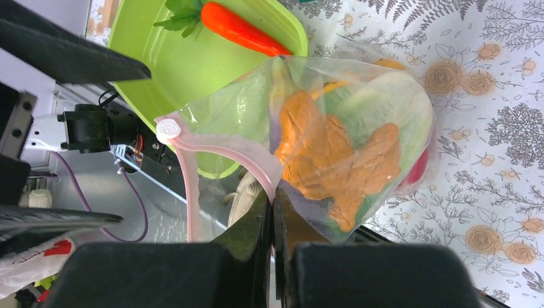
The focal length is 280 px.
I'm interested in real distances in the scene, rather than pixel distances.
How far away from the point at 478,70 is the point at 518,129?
8.6cm

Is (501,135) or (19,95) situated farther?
(501,135)

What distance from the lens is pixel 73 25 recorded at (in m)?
0.68

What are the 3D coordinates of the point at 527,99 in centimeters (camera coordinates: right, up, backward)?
(30.3, 6.9, -32.9)

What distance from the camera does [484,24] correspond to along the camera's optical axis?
0.34 metres

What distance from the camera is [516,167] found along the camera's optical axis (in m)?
0.34

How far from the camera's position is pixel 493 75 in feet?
1.11

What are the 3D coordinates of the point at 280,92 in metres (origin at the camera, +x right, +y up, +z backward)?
(0.004, 0.048, -0.206)

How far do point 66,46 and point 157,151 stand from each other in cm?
45.0

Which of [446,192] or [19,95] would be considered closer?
[19,95]

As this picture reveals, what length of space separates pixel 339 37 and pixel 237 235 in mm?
400

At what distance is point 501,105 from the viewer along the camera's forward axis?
13.36 inches

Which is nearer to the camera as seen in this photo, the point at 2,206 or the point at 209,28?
the point at 2,206

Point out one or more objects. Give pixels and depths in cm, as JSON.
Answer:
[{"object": "orange carrot", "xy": [247, 33], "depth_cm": 43.7}]

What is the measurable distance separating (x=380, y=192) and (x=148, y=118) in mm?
423

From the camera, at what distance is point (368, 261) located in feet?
0.11

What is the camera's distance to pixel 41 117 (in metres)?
0.44

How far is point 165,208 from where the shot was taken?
1.960 ft
